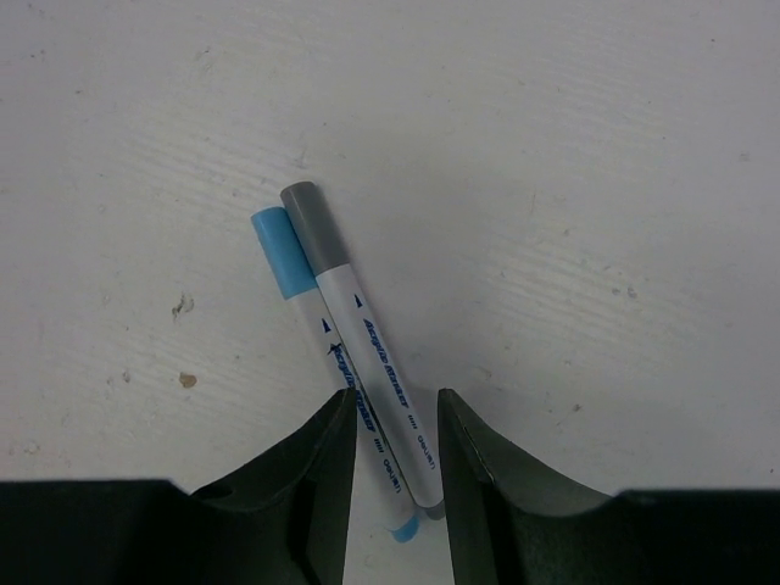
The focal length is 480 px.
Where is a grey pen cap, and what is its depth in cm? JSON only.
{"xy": [312, 222], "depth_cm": 15.6}
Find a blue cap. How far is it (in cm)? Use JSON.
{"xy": [272, 224], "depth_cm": 15.8}
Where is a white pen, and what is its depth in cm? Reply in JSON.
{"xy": [323, 246], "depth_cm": 15.6}
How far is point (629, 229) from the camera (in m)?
0.16
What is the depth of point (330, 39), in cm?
15.8
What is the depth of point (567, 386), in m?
0.16
